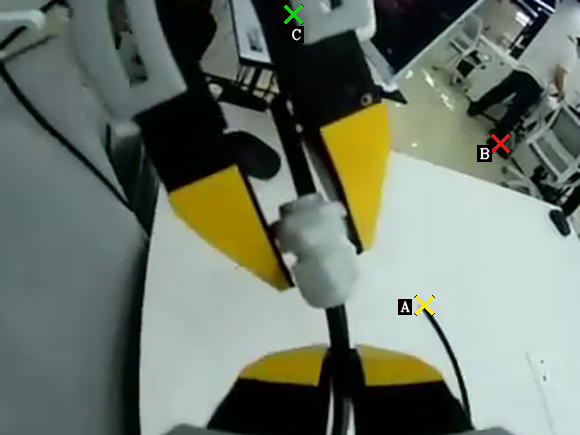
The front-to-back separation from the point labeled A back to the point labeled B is 101.1 inches.
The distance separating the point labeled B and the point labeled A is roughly 129.5 inches.
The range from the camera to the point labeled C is 3.1 inches.
